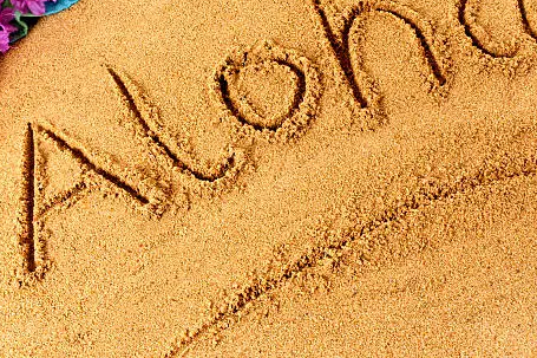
Q: Could you tell me the width of the letter o in sand?
A) 6 centimeters
B) 12 centimeters
A: B)
Q: The letter o in sand — depth?
A) 69 centimeters
B) 112 centimeters
C) 42 centimeters
A: B)
